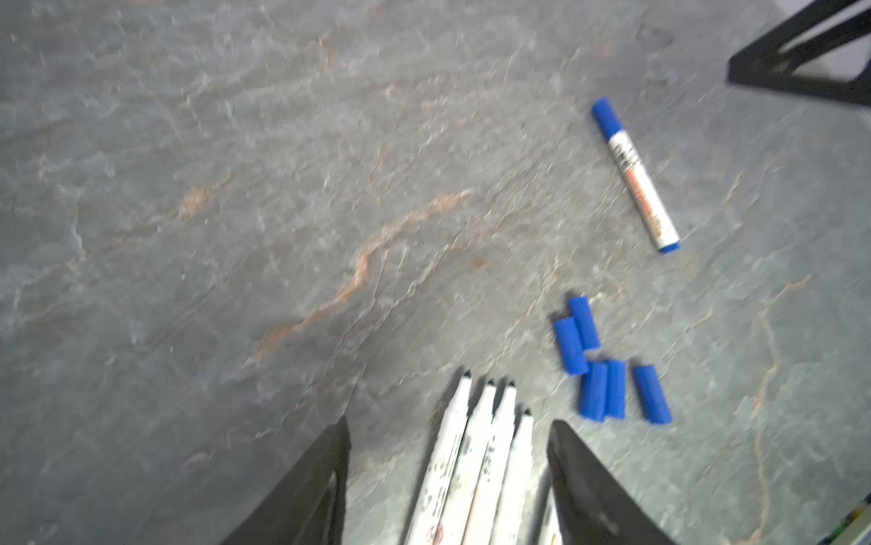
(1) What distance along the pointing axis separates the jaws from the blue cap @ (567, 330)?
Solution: approx. 10.4 cm
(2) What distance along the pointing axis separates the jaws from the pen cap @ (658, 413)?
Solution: approx. 7.6 cm
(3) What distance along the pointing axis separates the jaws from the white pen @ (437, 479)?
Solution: approx. 4.3 cm
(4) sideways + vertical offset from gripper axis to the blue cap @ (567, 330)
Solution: right: 8.7 cm, down: 3.9 cm
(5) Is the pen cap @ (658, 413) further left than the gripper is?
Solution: no
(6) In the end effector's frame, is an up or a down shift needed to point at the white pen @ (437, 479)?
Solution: down
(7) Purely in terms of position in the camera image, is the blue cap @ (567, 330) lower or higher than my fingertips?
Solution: higher
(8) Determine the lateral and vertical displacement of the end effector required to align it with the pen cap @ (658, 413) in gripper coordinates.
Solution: right: 14.4 cm, down: 8.2 cm
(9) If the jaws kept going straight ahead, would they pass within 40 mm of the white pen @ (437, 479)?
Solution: no
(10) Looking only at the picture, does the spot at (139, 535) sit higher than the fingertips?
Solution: no
